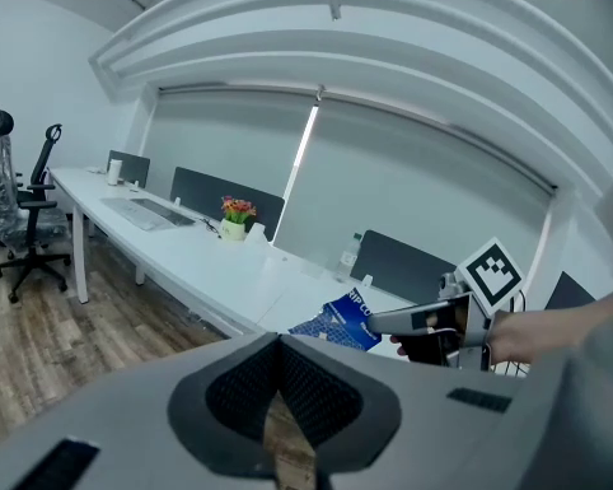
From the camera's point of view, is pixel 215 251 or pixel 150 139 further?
pixel 150 139

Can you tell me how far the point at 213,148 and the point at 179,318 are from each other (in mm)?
1320

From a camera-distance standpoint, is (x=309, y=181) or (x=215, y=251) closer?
(x=215, y=251)

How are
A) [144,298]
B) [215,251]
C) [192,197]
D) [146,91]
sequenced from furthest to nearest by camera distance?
1. [146,91]
2. [144,298]
3. [192,197]
4. [215,251]

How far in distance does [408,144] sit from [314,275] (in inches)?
37.88

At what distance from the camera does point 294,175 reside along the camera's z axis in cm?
119.3

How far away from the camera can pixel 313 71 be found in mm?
941

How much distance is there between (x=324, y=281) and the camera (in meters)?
0.762

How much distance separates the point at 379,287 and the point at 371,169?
67.3 cm

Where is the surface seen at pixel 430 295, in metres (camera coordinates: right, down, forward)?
(0.586, 0.237, 0.834)

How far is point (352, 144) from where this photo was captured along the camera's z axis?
1096 millimetres

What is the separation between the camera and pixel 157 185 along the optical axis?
146.3 centimetres

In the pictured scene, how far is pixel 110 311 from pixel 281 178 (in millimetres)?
1468

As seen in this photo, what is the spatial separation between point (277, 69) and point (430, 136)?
1.045 metres

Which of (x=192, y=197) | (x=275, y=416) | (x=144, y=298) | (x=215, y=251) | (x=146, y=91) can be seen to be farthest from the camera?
(x=146, y=91)

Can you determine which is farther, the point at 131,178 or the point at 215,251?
the point at 131,178

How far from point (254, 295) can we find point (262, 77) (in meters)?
1.470

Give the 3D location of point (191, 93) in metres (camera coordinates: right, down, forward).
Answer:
(-1.012, -1.414, 1.285)

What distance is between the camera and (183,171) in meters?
1.007

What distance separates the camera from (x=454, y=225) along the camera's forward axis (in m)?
1.021

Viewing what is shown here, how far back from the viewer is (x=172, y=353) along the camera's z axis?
0.859 meters

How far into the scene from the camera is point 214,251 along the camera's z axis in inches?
25.20

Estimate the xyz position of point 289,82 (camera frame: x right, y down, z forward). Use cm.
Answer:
(-8.2, -112.6, 108.5)
